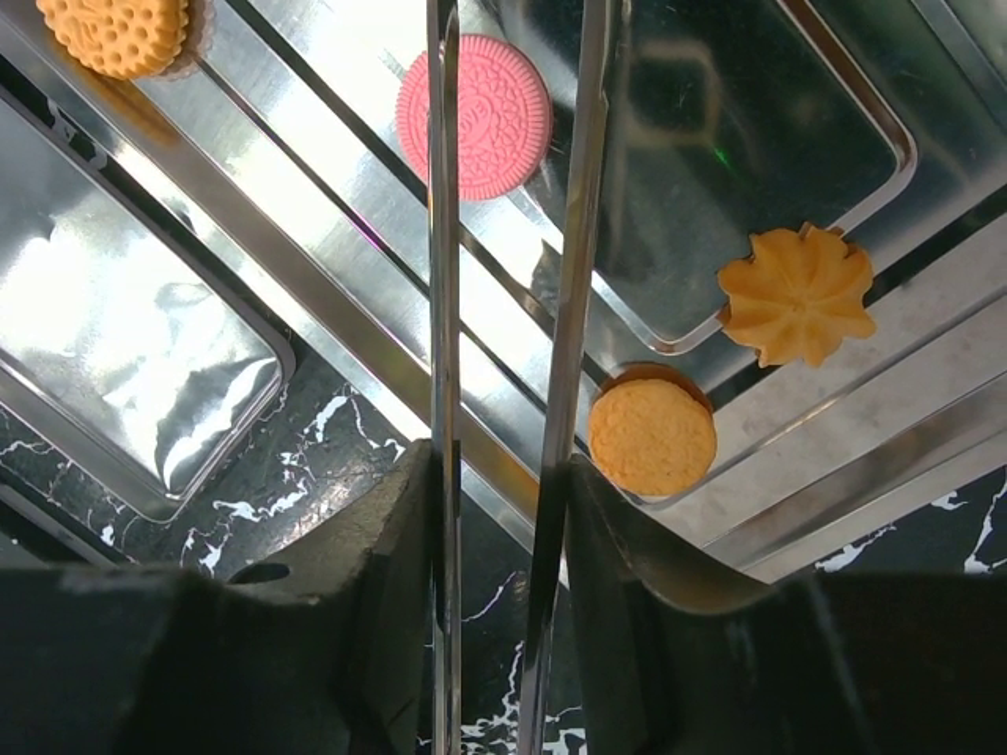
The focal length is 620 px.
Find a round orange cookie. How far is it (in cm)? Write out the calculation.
Location: (652, 436)
Edges: (652, 364), (652, 496)
Size in the image = 496 - 364 = 132 px
Physical size ≈ 4.6 cm
Depth = focal length × physical size / size in the image = 620 × 4.6 / 132 = 21.6 cm
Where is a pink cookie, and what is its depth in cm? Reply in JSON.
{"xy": [472, 115], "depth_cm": 17.4}
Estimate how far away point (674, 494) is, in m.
0.222
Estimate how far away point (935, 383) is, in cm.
18.6
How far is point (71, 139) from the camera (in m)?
0.212
